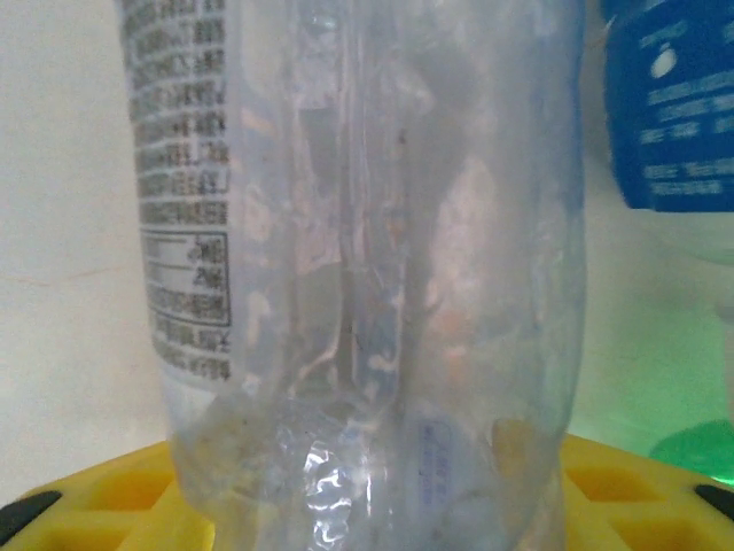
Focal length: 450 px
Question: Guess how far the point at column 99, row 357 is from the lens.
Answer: About 3.8 inches.

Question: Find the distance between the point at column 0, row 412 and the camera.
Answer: About 3.9 inches.

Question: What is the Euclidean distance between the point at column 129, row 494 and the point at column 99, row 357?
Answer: About 1.5 inches.

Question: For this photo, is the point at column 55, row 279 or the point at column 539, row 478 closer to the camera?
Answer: The point at column 539, row 478.

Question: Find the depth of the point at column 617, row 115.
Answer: About 2.8 inches.

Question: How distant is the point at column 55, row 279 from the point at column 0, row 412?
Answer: About 1.3 inches.

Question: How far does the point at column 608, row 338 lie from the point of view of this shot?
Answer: About 4.0 inches.

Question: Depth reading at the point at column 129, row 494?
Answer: About 2.8 inches.

